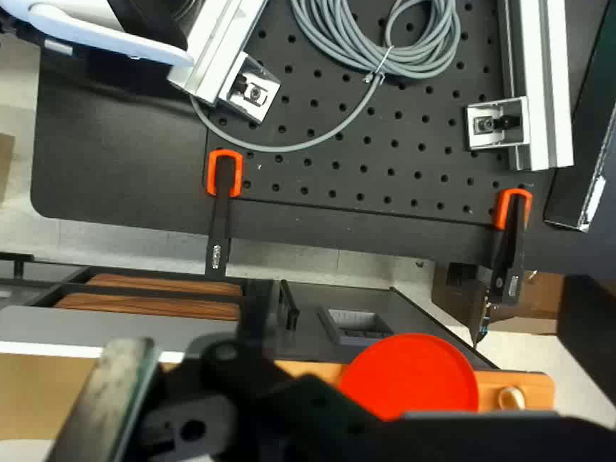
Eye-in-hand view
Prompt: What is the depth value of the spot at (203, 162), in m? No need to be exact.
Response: 0.45m

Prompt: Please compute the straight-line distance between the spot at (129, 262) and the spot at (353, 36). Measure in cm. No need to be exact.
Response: 85cm

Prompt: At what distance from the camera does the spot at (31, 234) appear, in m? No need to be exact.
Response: 1.12m

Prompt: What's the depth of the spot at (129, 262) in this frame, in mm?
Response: 1143mm

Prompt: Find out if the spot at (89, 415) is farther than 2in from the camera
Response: yes

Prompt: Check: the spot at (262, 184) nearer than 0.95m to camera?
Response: yes

